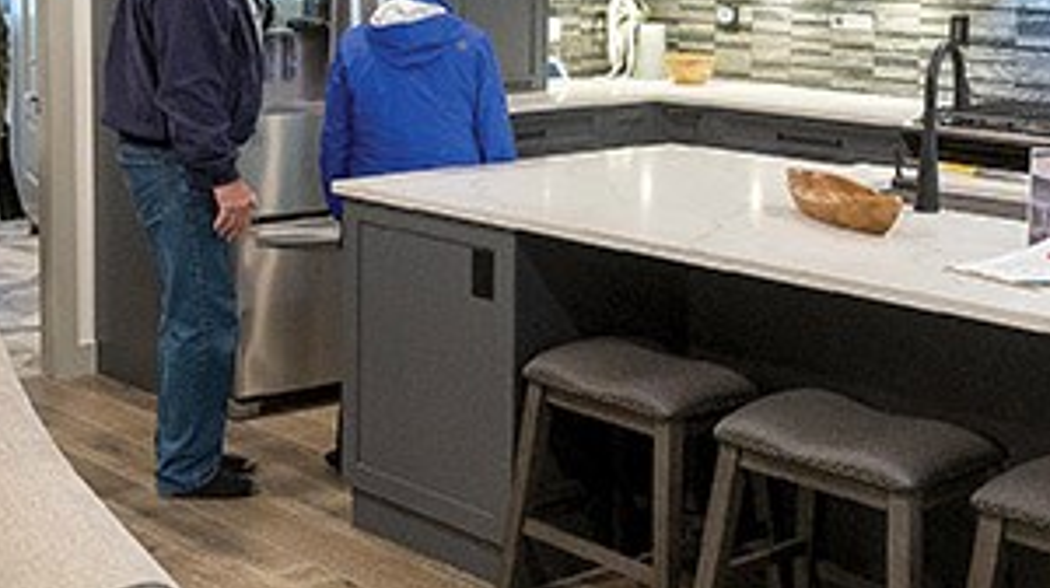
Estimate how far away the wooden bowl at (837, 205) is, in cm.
380.7
